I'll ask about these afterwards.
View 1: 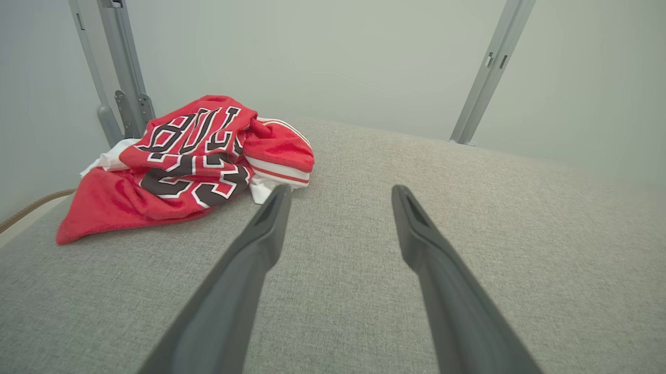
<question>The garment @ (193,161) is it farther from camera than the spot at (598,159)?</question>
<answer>no</answer>
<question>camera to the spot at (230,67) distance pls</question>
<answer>64.0 cm</answer>
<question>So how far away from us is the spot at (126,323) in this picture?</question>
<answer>15.0 cm</answer>
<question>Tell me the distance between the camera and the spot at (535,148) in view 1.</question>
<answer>74.0 cm</answer>
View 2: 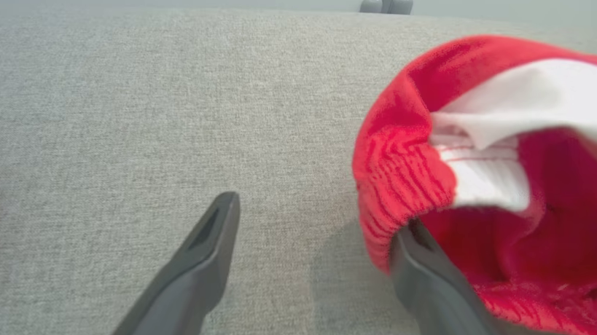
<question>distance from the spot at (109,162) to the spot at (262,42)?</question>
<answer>12.8 cm</answer>
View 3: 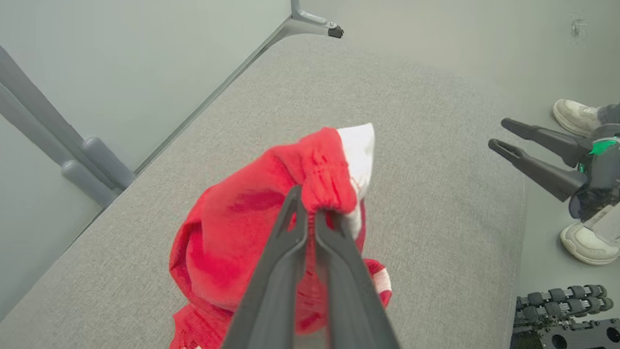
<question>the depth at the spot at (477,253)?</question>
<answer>32.3 cm</answer>
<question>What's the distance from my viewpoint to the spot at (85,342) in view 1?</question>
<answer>13.9 cm</answer>
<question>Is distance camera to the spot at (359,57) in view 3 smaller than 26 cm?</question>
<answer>no</answer>
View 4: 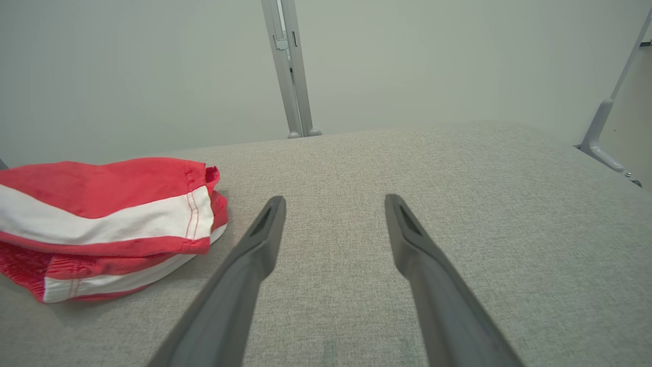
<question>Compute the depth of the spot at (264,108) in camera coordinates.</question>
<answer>68.1 cm</answer>
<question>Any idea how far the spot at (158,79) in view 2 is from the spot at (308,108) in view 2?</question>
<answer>8.8 cm</answer>
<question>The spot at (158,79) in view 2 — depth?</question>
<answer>20.7 cm</answer>
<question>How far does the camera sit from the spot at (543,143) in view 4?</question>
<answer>33.4 cm</answer>
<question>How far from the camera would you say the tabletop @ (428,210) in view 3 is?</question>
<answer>34.6 cm</answer>
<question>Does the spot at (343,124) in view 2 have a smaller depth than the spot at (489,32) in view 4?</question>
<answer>yes</answer>
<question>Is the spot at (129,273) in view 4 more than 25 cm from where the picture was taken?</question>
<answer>no</answer>
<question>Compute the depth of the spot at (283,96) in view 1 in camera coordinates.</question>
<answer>68.3 cm</answer>
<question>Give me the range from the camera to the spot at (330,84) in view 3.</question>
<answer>45.7 cm</answer>
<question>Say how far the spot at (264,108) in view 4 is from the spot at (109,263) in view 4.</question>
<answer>57.0 cm</answer>
